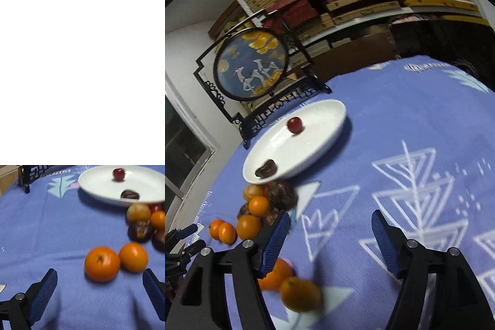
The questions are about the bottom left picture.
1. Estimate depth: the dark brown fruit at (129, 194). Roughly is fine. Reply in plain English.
Seen from the camera, the dark brown fruit at (129, 194) lies at a depth of 23 cm.
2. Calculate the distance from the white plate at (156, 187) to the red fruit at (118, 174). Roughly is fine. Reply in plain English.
A string stretched from the white plate at (156, 187) to the red fruit at (118, 174) would measure 11 cm.
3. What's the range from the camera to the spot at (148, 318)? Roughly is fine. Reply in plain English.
From the viewpoint of this photo, the spot at (148, 318) is 12 cm away.
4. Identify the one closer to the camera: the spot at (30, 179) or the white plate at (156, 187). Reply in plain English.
For the spot at (30, 179) versus the white plate at (156, 187), closer to the camera is the white plate at (156, 187).
